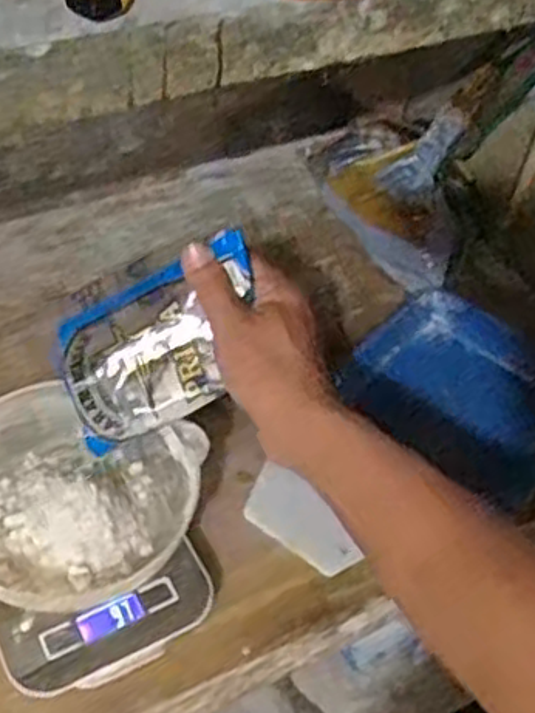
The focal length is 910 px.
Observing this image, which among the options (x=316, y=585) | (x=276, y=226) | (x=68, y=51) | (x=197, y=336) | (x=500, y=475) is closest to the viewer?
(x=68, y=51)

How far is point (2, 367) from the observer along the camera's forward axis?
0.757 m

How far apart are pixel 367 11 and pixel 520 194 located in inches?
12.42

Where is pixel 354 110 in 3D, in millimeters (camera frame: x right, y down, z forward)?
(94, -264, 963)

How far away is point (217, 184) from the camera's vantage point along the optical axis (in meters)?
0.902

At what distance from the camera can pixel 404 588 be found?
47.3cm

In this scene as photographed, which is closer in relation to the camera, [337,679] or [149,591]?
[149,591]

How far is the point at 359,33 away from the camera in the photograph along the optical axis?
23.62 inches

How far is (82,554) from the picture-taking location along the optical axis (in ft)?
1.979

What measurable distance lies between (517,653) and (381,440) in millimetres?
120

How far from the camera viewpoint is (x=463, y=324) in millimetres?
803

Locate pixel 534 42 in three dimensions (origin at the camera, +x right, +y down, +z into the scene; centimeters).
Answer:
(22.7, -26.7, 75.9)

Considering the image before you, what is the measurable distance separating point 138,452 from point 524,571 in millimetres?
319

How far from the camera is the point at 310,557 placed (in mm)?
662

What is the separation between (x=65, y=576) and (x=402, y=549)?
238 millimetres

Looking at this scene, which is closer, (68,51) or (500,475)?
(68,51)

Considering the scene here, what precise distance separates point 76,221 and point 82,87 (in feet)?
1.123

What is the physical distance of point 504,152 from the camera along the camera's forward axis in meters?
0.837

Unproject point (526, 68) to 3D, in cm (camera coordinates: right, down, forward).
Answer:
(22.5, -25.0, 77.8)

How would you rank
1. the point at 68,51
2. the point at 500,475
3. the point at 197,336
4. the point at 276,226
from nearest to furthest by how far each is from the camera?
the point at 68,51
the point at 197,336
the point at 500,475
the point at 276,226

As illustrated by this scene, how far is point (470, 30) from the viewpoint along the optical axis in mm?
651

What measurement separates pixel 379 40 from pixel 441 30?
5.2cm

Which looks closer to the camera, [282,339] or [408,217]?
[282,339]
